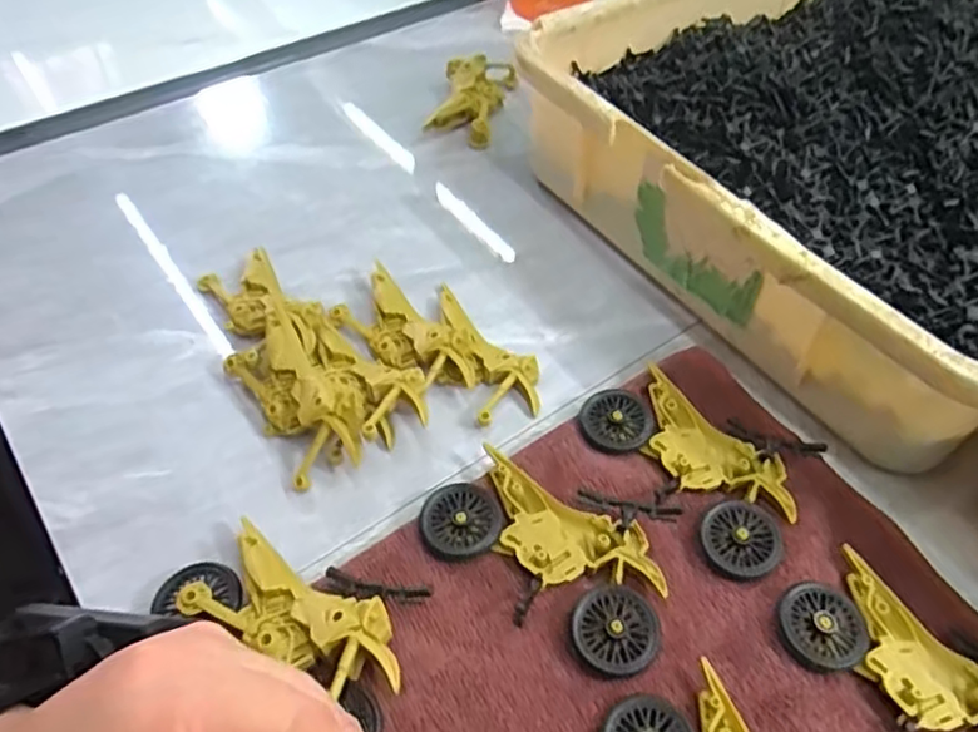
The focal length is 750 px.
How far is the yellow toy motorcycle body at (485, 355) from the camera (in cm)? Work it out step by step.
Edges: (442, 286), (490, 423)
Actual size ≈ 8.3 cm
Size in the image = sqrt((490 - 442)^2 + (423 - 286)^2) = 145 px
Distance from the camera = focal length * actual size / size in the image = 750 * 8.3 / 145 = 42.9 cm
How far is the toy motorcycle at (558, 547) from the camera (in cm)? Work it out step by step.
Edges: (425, 500), (658, 637)
Actual size ≈ 12.5 cm
Size in the image = sqrt((658 - 425)^2 + (637 - 500)^2) = 270 px
Distance from the camera = focal length * actual size / size in the image = 750 * 12.5 / 270 = 34.7 cm
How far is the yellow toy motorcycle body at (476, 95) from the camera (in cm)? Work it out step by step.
Edges: (505, 63), (473, 147)
Actual size ≈ 7.0 cm
Size in the image = sqrt((505 - 473)^2 + (147 - 63)^2) = 90 px
Distance from the camera = focal length * actual size / size in the image = 750 * 7.0 / 90 = 58.3 cm
